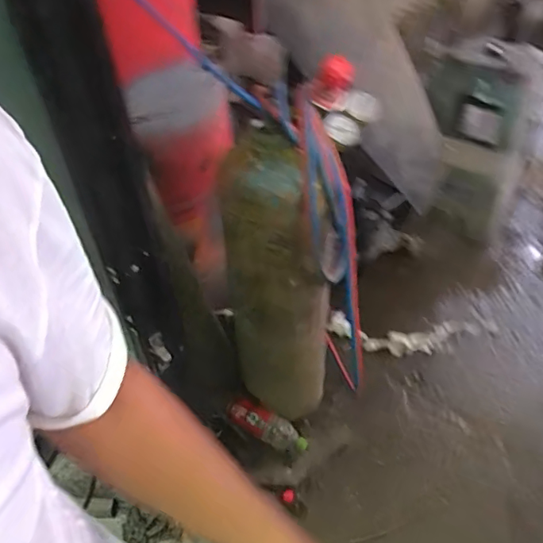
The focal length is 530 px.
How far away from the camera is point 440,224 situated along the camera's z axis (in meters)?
2.115

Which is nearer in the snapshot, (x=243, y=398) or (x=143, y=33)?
(x=143, y=33)

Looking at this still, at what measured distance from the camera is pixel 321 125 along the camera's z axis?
103.7cm

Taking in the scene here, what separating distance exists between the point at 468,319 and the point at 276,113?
116.7 centimetres

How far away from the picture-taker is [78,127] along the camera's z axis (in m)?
0.433

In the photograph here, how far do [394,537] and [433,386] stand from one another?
48.7cm

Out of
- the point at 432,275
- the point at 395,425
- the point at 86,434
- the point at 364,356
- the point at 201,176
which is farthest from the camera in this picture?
the point at 432,275

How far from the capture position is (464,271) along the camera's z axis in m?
1.965

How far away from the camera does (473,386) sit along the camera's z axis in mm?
1664

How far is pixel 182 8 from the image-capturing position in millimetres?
1108

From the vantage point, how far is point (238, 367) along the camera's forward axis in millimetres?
1564

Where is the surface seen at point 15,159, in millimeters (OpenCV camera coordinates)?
(-121, -53, 251)

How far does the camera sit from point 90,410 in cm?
33.3

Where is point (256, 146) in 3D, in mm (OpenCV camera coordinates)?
(-30, -255, 1082)

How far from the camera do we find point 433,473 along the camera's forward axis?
58.26 inches

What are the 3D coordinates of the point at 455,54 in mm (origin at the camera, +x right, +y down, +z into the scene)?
(709, -838, 2044)

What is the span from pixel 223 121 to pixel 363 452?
1019mm

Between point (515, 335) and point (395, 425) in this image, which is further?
point (515, 335)

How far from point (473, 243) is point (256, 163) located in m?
1.273

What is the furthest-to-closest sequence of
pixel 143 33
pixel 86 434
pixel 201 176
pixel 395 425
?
1. pixel 395 425
2. pixel 201 176
3. pixel 143 33
4. pixel 86 434

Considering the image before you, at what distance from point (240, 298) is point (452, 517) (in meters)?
0.802

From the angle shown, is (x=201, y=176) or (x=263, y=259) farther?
(x=201, y=176)

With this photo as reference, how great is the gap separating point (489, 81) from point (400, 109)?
0.517 m
